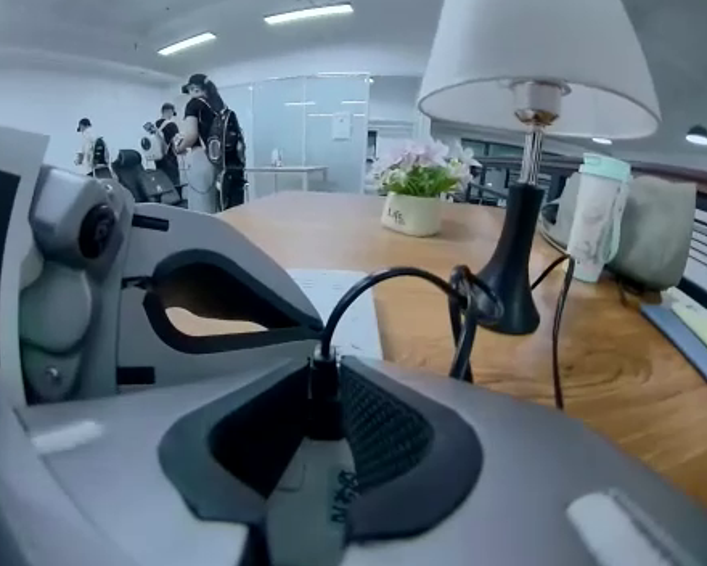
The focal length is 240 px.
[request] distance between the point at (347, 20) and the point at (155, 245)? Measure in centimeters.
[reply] Approximately 464.9 centimeters.
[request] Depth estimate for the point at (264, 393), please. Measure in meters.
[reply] Approximately 0.080 meters.
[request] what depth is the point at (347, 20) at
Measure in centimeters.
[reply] Approximately 244.7 centimeters.
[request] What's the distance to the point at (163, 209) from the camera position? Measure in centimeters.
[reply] Approximately 8.7 centimeters.
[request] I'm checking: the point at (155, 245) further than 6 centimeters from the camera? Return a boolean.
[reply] True
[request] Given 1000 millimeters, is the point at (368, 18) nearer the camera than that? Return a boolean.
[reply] False
